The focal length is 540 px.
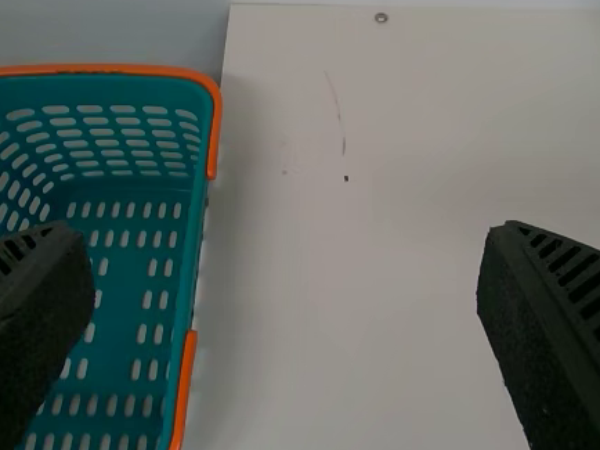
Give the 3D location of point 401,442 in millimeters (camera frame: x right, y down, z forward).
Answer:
(76, 161, 408)

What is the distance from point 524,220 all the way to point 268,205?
0.232m

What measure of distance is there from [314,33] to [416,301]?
308mm

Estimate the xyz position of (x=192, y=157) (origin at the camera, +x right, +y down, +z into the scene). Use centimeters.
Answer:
(-11.6, -7.4, 59.2)

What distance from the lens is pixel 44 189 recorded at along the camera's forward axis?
62.6 centimetres

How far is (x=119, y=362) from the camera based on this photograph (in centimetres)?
57.3

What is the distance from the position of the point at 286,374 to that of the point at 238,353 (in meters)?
0.042

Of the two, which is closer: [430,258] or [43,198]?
[430,258]

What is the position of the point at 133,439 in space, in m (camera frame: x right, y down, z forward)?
(-0.159, 0.204, 0.534)

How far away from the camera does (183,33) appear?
63.7 cm

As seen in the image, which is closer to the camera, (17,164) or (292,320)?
(292,320)

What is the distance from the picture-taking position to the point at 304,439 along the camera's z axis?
41.2cm

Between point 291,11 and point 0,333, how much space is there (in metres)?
0.565

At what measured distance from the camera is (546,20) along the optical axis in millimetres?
575

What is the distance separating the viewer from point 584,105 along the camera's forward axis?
527 millimetres

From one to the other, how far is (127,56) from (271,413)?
1.560 ft

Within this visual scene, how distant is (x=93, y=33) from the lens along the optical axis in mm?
642

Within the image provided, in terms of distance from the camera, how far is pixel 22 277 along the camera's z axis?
9.5cm

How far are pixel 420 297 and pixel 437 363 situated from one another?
0.180ft

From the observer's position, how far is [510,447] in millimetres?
404

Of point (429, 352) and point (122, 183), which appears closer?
point (429, 352)
